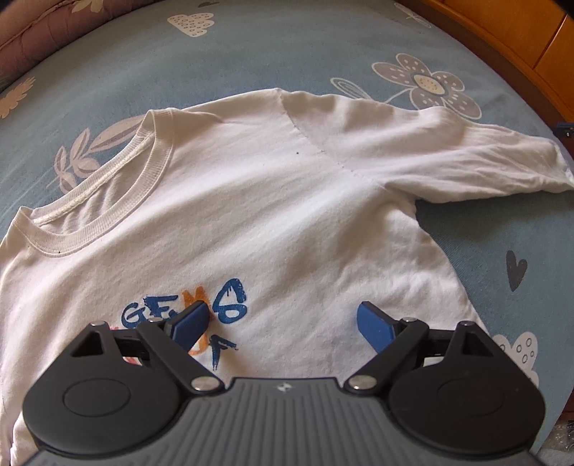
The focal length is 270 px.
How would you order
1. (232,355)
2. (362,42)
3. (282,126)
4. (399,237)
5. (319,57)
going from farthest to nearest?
(362,42) > (319,57) > (282,126) > (399,237) > (232,355)

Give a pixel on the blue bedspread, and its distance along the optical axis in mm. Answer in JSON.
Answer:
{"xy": [287, 53], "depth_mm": 265}

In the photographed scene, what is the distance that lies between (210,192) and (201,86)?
0.458 ft

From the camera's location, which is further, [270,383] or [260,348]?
[260,348]

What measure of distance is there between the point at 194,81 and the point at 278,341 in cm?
25.9

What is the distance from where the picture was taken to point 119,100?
22.1 cm

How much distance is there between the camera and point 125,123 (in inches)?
8.19

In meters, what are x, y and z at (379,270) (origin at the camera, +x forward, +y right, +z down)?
(0.170, 0.063, 0.018)

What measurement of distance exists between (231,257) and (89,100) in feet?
0.908

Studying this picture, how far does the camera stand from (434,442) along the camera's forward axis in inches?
1.42

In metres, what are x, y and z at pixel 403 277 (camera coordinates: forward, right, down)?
(0.168, 0.081, 0.024)

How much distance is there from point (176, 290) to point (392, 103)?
10.82 inches

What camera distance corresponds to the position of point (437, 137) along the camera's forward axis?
22.2 centimetres

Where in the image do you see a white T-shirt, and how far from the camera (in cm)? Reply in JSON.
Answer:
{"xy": [250, 214], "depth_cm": 17.7}

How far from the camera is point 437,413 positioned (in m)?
0.044

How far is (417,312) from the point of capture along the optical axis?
159 millimetres

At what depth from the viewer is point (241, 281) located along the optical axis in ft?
0.529

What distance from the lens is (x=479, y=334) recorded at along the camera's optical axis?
7.5 cm

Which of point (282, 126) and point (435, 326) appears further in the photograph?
point (282, 126)
